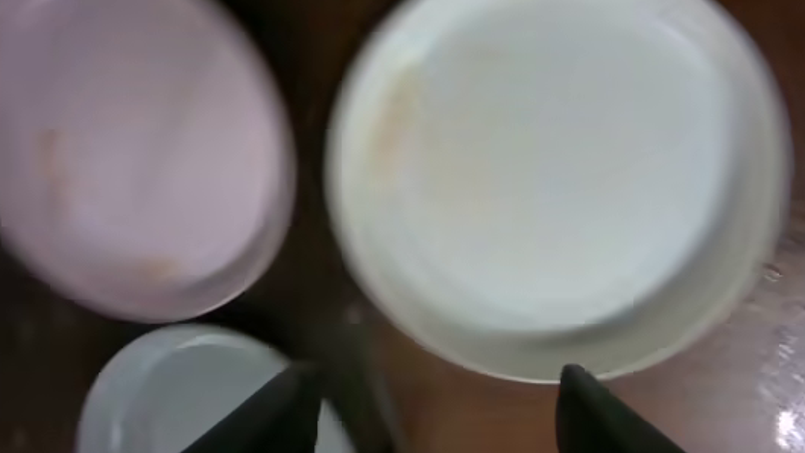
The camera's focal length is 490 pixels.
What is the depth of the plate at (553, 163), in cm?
21.1
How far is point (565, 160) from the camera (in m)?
0.220
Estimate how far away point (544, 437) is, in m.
0.256
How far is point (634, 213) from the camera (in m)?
0.218
